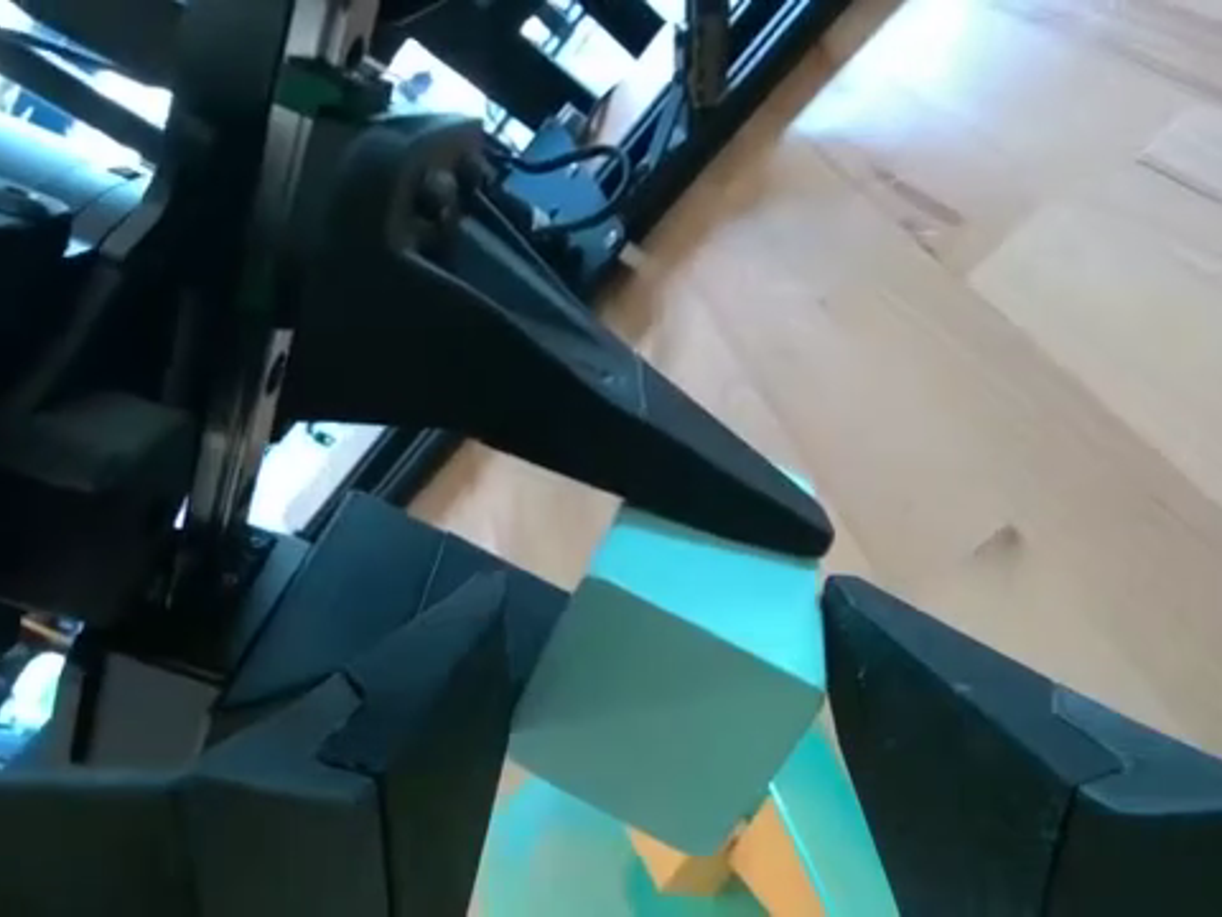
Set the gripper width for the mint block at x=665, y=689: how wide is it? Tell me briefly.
Somewhere near 3.2 centimeters.

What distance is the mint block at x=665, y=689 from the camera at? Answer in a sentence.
The depth is 10.1 centimeters.

